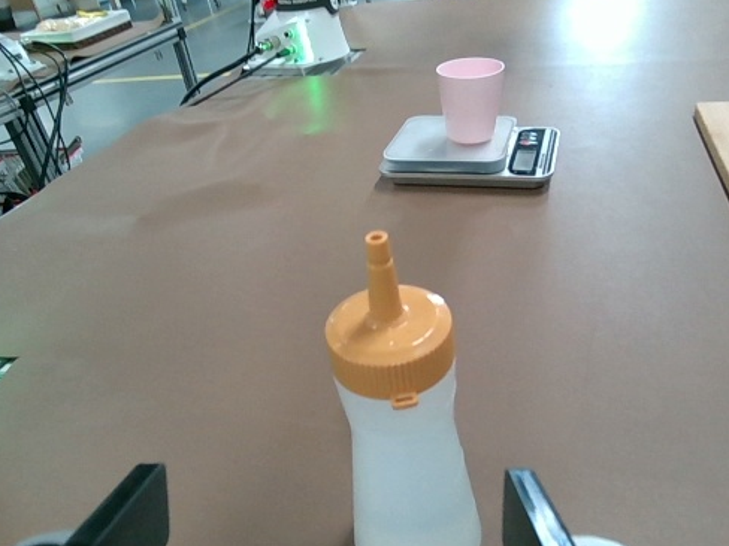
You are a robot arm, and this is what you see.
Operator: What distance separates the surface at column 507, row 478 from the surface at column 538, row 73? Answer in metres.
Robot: 0.97 metres
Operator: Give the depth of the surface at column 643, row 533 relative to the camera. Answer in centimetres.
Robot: 31 centimetres
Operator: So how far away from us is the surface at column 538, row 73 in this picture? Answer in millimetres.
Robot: 990 millimetres
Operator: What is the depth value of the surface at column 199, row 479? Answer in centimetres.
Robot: 38 centimetres
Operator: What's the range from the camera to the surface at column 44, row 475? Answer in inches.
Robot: 16 inches
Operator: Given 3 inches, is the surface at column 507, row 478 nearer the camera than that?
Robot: nope
